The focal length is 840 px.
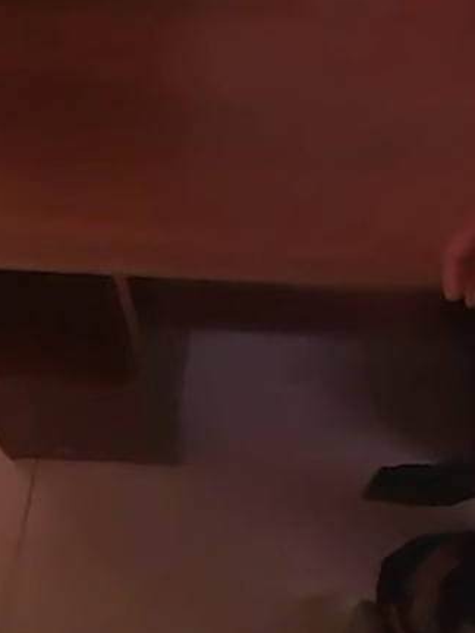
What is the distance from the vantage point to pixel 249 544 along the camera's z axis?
1338 millimetres

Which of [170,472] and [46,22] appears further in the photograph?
[170,472]

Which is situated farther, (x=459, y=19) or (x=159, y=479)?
(x=159, y=479)

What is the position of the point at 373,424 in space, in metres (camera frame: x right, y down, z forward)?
(0.210, 0.166, 1.297)

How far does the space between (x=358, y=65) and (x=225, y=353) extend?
2.092 feet

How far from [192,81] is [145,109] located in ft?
0.171

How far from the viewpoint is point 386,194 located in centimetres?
78.5

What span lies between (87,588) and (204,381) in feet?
1.266

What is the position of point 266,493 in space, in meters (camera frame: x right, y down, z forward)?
(0.046, 0.276, 1.335)

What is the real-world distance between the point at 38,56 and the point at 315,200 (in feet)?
0.931

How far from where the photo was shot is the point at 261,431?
52.87 inches

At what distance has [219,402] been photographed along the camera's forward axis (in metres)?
1.357

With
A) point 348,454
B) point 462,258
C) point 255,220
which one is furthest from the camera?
point 348,454

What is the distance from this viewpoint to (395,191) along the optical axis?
2.581 ft

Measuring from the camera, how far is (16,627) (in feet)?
4.617

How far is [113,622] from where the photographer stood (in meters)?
1.413

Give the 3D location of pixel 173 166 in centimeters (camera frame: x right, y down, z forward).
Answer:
(-5.6, -13.4, 75.3)

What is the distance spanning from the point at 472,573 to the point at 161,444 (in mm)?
803

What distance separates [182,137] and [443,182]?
0.823ft

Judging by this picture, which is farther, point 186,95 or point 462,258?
point 186,95

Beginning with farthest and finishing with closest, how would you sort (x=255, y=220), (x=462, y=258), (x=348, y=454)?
(x=348, y=454) > (x=255, y=220) > (x=462, y=258)

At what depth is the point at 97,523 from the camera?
1.379 meters

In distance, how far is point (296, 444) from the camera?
1328mm
